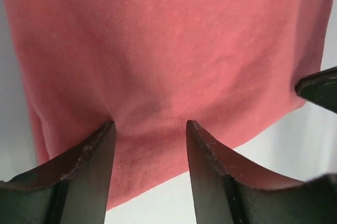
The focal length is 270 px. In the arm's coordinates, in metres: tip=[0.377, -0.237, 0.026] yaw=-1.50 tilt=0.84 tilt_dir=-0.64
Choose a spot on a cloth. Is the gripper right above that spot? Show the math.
Cloth: at (157, 32)
Spot straight below the gripper: (143, 124)
Gap right in the image ≈ 0.006 m
Gap up in the image ≈ 0.050 m
Image right, in the arm's axes = (cos(yaw), sin(yaw)) = (cos(-1.50), sin(-1.50)) = (0.071, -0.997)
Image up, in the arm's axes = (-sin(yaw), cos(yaw)) = (0.997, 0.071)
Move = gap right × image right + gap up × image up = 0.006 × (0.071, -0.997) + 0.050 × (0.997, 0.071) = (0.050, -0.002) m
Goal = tip + move = (0.377, -0.237) + (0.050, -0.002) = (0.427, -0.239) m
Distance to move = √(0.050² + (-0.002)²) = 0.050 m
Lined up (within 0.02 m)? 0.050 ≥ 0.02, so no
